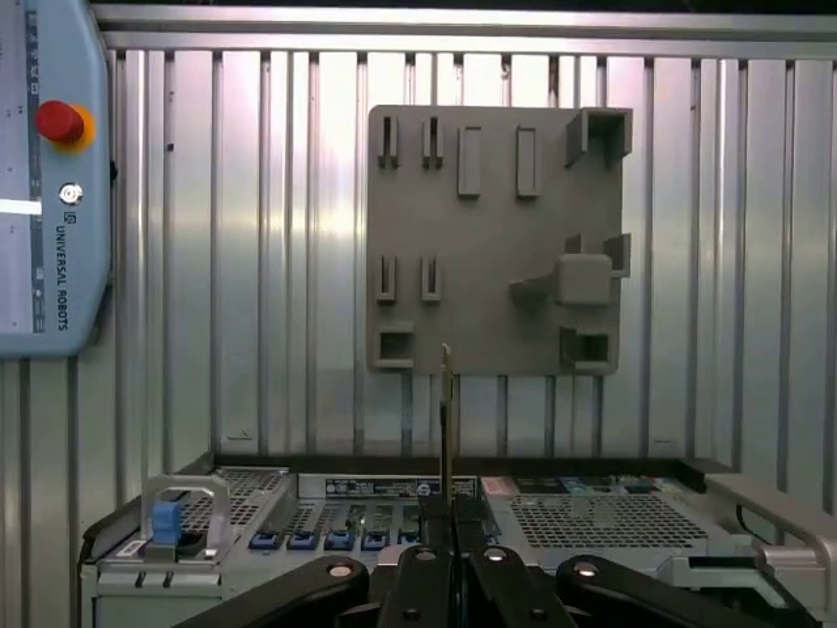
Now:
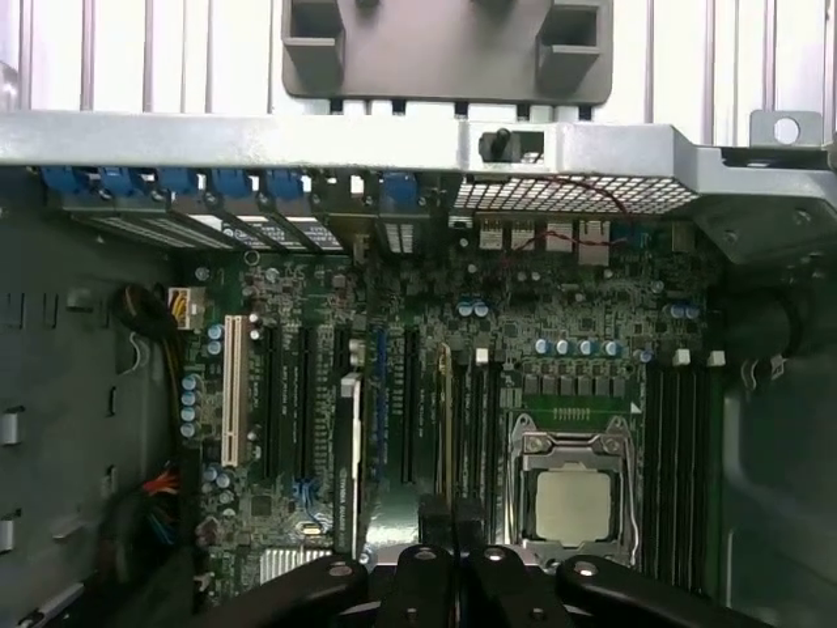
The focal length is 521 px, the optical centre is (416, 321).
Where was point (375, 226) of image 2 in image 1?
hidden
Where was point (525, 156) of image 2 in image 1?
hidden
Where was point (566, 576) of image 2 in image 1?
on the gripper
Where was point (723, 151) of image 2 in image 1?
[690, 559]
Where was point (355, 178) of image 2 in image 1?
hidden
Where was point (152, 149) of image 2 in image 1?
hidden
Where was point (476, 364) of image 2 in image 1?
hidden
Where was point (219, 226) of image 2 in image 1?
hidden
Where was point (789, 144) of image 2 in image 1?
[731, 554]
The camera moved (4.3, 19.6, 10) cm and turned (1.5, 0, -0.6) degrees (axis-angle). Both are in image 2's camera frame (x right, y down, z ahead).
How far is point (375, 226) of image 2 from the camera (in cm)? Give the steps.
Same point in image 1: hidden, so can't triangulate
Depth ≈ 21.7 cm
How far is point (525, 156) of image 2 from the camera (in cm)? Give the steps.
Same point in image 1: hidden, so can't triangulate
Depth ≈ 15.8 cm
